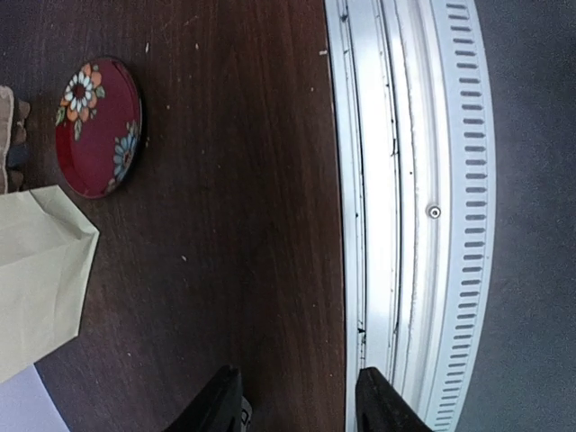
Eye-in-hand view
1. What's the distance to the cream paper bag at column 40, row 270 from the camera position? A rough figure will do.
24 centimetres
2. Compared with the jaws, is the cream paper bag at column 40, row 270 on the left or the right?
left
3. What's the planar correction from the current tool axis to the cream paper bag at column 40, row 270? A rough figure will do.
left 27 centimetres; down 5 centimetres
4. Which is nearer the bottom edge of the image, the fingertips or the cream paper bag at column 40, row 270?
the fingertips
